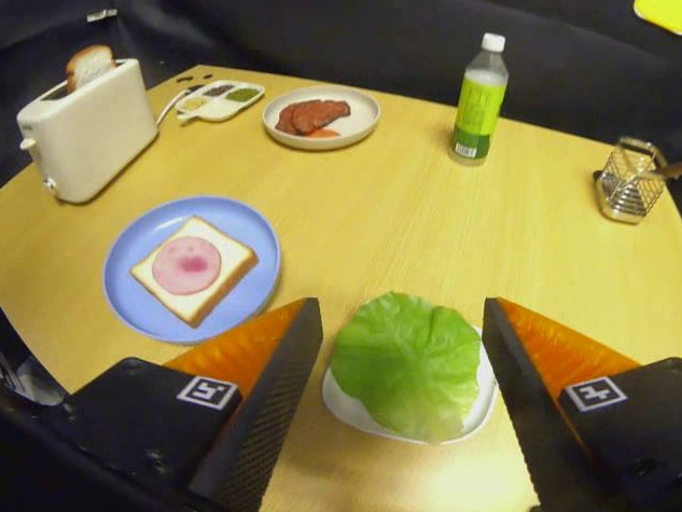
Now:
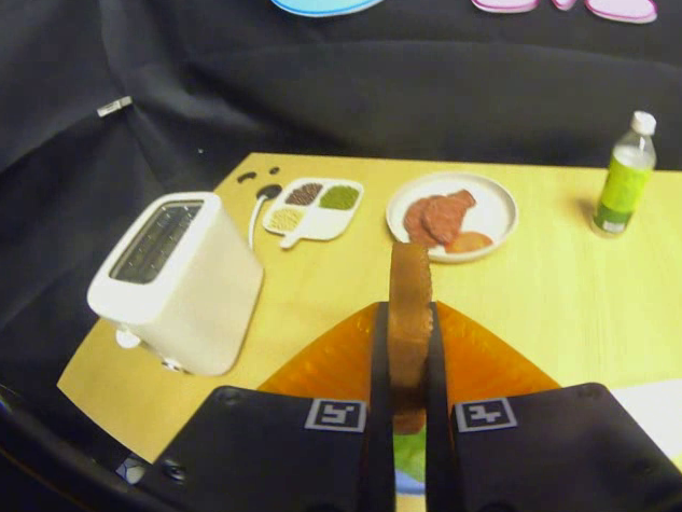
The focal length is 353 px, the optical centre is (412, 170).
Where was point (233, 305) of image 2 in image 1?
[118, 148]
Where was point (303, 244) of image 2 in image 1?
[196, 122]
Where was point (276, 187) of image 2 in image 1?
[201, 85]
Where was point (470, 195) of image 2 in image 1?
[347, 106]
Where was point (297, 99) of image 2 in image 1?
[242, 23]
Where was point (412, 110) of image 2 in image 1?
[328, 39]
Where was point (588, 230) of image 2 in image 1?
[444, 153]
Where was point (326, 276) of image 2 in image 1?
[199, 148]
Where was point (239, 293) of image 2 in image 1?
[127, 143]
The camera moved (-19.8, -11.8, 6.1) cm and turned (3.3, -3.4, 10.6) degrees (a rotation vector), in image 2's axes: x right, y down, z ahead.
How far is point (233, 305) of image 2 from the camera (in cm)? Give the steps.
Match in image 1: (118, 148)
Lens distortion: too large to triangulate
Depth ≈ 35.1 cm
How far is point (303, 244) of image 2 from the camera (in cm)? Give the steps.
Match in image 1: (196, 122)
Lens distortion: too large to triangulate
Depth ≈ 51.9 cm
